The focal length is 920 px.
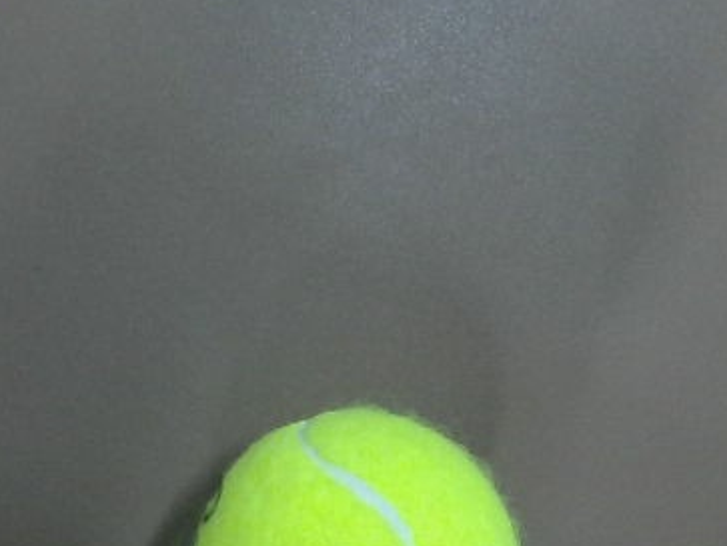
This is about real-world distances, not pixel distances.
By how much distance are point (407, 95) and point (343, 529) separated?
0.348ft

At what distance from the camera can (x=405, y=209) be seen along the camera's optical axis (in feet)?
0.714

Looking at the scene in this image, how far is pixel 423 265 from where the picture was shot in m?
0.218

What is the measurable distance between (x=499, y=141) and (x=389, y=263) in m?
0.041

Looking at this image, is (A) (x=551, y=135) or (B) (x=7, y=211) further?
(A) (x=551, y=135)

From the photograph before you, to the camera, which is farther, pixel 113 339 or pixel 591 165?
pixel 591 165

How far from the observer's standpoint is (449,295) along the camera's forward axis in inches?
8.64

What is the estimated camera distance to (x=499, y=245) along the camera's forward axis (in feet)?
0.729

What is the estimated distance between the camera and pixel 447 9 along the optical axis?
0.221 m

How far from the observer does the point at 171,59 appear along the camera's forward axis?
0.207m

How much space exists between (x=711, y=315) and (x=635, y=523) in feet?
0.179

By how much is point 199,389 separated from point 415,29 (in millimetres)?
98

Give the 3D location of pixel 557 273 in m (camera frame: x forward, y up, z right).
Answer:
(0.225, 0.000, 0.047)

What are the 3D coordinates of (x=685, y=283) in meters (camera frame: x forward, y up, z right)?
(0.232, -0.002, 0.081)

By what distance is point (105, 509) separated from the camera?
0.669 ft

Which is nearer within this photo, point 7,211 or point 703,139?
point 7,211

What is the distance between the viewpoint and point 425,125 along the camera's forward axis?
8.62 inches

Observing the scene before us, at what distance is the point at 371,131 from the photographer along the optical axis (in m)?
0.216

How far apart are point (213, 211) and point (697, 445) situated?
0.132 m

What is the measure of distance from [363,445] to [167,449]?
5.9 centimetres

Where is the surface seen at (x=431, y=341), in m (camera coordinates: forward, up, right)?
(0.218, -0.016, 0.016)
